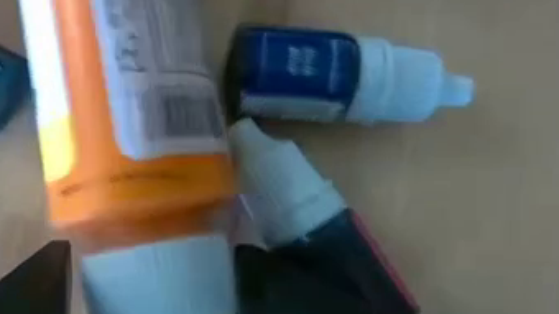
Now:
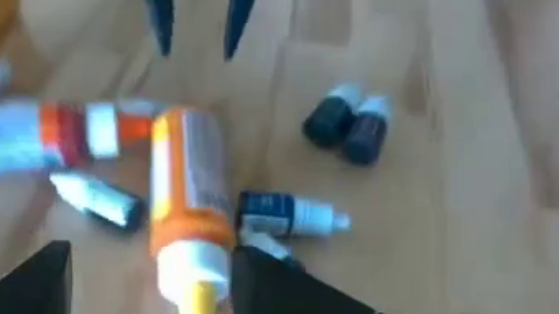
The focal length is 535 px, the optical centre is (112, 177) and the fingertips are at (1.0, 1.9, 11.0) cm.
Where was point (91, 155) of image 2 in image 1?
out of view
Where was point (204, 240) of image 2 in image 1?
[170, 238]
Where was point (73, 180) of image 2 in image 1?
out of view
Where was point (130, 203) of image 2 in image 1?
out of view
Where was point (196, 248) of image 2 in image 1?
[155, 261]
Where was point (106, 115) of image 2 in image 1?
out of view
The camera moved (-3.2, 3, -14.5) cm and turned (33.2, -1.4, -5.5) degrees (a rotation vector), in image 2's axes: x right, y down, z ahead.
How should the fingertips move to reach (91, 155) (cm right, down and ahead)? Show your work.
In image 1: out of view, so can't triangulate
Depth ~ 28.1 cm
Right of the camera = (x - centre x) * depth / focal length = (91 - 112) * 28.1 / 535 = -1.1 cm
Down from the camera = (y - centre y) * depth / focal length = (155 - 177) * 28.1 / 535 = -1.2 cm
From the fingertips = (right, down, depth) - fingertips = (-1.1, -1.2, 28.1) - (1.0, 1.9, 11.0) = (-2.1, -3.1, 17.1) cm
Would closing now pinch that exact spot? no
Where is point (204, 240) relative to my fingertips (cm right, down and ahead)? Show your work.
In image 1: (170, 238)
Lens distortion: small
Corrected for the turn = (170, 238) rotated by (-33.2, 1.4, 5.5) degrees = (177, 630)
Disparity in y = 630 - 240 = 390 px
Pixels from centre = 630 - 177 = 453 px
Depth = (focal length * move down - pixels from centre * move ahead) / disparity = (535 * 3 - 453 * (-14.5)) / 390 = (1605 - (-6568.5)) / 390 = 8173.5 / 390 = 21.0 cm
Right of the camera = (x - centre x) * depth / focal length = (204 - 112) * 21.0 / 535 = 3.6 cm
Down from the camera = (y - centre y) * depth / focal length = (240 - 177) * 21.0 / 535 = 2.5 cm
From the fingertips = (right, down, depth) - fingertips = (3.6, 2.5, 21.0) - (1.0, 1.9, 11.0) = (2.6, 0.6, 10.0) cm
Would closing now pinch that exact spot? no
